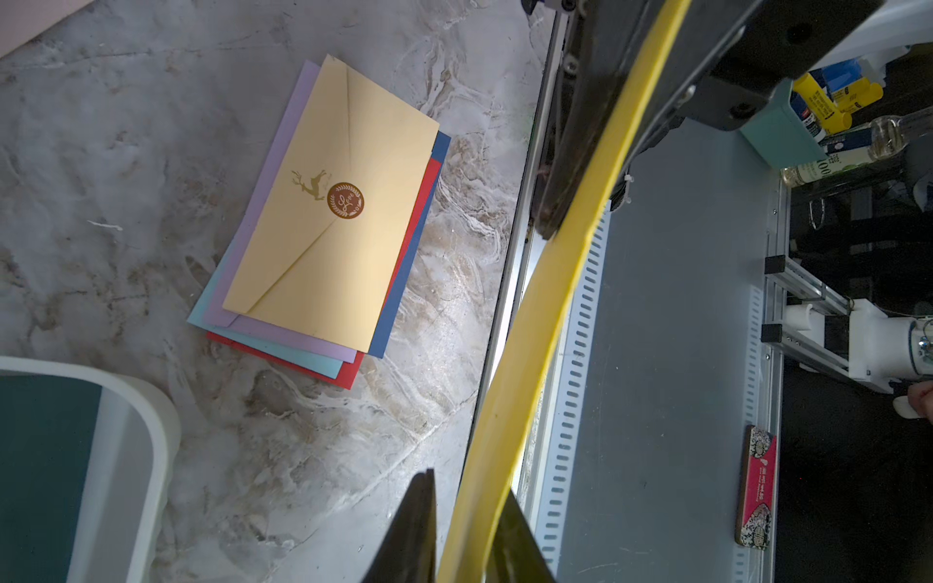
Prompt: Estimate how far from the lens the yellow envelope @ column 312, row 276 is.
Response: 27.0 cm

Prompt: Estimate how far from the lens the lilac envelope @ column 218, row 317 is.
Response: 24.1 cm

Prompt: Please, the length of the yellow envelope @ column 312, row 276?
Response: 22.3 cm

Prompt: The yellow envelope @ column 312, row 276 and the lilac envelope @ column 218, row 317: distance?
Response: 7.0 cm

